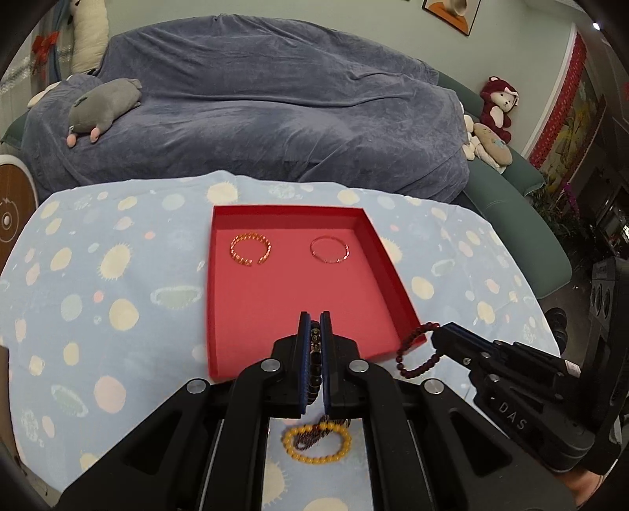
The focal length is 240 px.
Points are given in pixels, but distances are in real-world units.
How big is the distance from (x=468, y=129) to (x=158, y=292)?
2.055 meters

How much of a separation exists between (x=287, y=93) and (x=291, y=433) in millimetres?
1261

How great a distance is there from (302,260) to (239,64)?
3.673 ft

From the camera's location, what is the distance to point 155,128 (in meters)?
0.664

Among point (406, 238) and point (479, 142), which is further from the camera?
point (479, 142)

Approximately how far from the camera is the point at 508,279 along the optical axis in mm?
460

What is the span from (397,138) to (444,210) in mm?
585

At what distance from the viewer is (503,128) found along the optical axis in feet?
4.844

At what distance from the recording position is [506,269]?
485 millimetres

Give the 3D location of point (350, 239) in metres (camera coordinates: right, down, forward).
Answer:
(0.061, -0.028, 0.411)

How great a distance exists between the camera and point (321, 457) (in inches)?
7.38

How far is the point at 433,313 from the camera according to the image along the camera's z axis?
0.346 metres

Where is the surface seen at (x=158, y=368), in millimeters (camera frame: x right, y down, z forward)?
(-175, 126, 207)

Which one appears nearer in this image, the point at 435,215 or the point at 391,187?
the point at 435,215

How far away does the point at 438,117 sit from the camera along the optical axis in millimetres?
1078

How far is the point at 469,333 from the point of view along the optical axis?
0.148 metres

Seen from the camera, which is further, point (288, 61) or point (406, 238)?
point (288, 61)
